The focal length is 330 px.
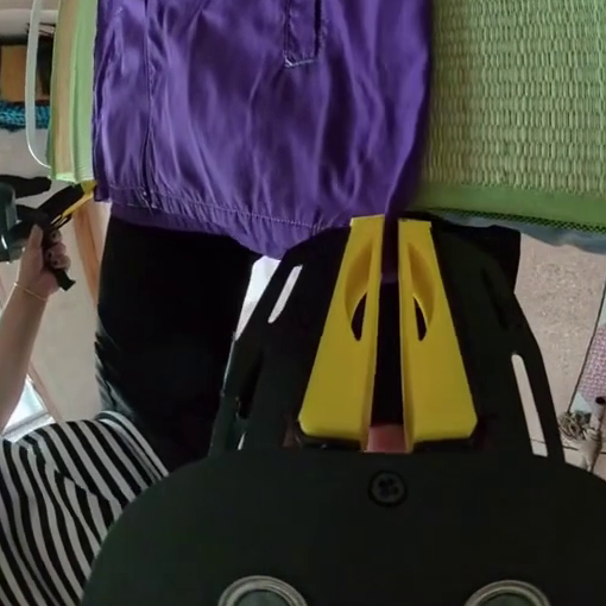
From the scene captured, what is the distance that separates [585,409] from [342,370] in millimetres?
901

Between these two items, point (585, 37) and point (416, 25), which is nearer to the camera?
point (585, 37)

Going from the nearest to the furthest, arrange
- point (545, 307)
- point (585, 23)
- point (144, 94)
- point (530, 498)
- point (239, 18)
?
1. point (530, 498)
2. point (585, 23)
3. point (239, 18)
4. point (144, 94)
5. point (545, 307)

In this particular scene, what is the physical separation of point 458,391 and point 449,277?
0.113 feet

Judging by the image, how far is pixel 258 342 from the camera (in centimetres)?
8.5

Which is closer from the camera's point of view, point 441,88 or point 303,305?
point 303,305

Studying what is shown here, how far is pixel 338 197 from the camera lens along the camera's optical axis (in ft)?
0.58

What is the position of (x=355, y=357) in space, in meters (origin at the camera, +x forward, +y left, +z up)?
(0.076, -0.012, -0.013)

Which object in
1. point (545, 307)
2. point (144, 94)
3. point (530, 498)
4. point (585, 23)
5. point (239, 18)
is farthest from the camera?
point (545, 307)

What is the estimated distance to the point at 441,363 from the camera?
0.232ft

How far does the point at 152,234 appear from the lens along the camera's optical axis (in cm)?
37.5

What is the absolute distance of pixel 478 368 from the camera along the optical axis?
6.8cm

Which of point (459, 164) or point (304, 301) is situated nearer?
point (304, 301)

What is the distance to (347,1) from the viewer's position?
129 millimetres

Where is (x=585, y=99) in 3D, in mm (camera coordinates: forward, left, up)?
(86, -115, 82)

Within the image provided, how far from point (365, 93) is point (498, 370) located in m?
0.15

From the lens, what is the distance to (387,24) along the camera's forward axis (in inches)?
4.77

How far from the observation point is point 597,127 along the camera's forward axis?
0.287 feet

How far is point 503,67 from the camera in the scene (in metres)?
0.10

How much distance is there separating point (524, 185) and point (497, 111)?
3.8 cm

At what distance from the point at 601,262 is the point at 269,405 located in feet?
2.33

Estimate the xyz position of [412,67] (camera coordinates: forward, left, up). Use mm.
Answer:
(124, -47, 110)

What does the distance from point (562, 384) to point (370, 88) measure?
32.57 inches
